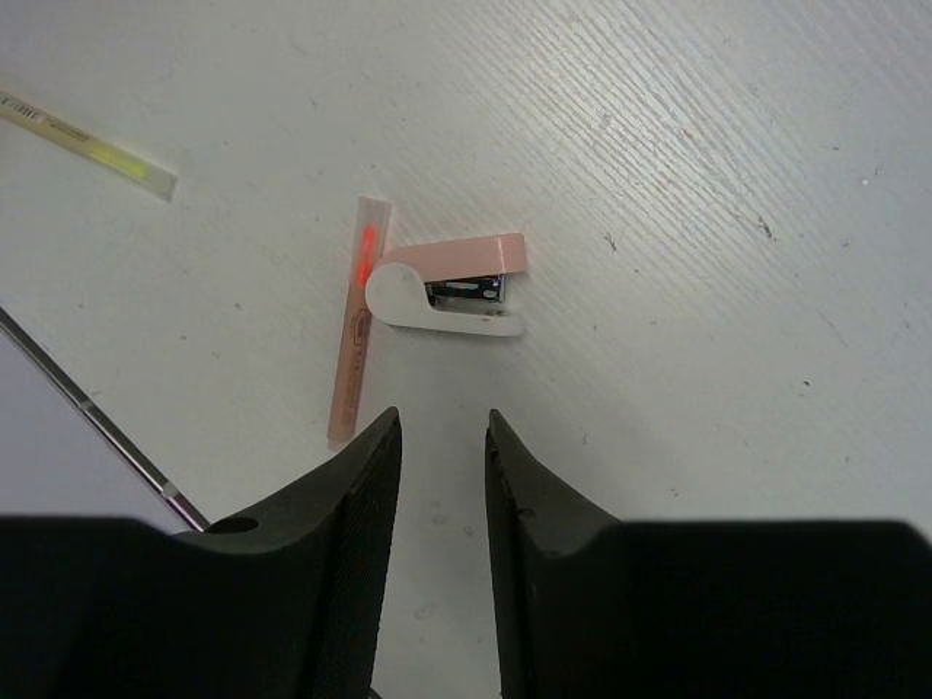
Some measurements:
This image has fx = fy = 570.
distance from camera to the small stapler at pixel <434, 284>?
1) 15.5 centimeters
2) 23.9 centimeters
2)
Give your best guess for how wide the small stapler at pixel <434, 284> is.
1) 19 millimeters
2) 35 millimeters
2)
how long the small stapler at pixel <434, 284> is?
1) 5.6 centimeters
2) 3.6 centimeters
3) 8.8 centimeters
1)
